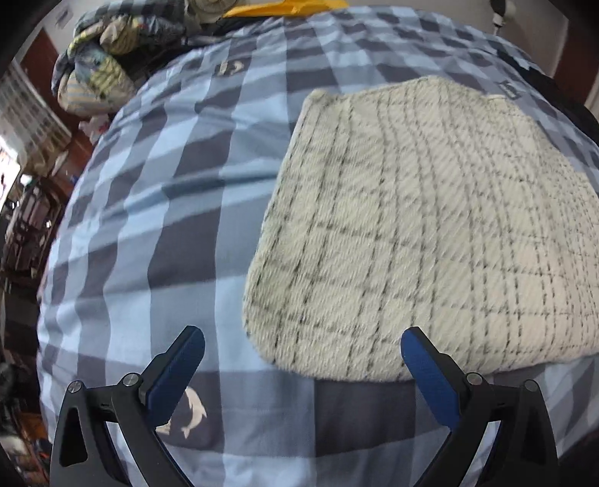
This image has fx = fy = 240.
Q1. camera to the folded cream garment seen at (426, 223) distance pls
Use cm.
A1. 17.7 centimeters

Q2. How far back from the lens is the point at (420, 291)? Use cm.
A2. 15.9 centimeters

Q3. distance camera the checked bed cover seen at (155, 223)
Use cm.
A3. 23.4 centimeters

Q4. From the camera, how far is the point at (369, 321)? Use cm.
A4. 15.6 centimeters

Q5. From the folded cream garment seen at (426, 223), how far is the checked bed cover seen at (155, 223)? Use cm.
A5. 27.9 centimeters

Q6. How far is the point at (439, 162) away from the point at (343, 229)? Use cm.
A6. 13.2 centimeters

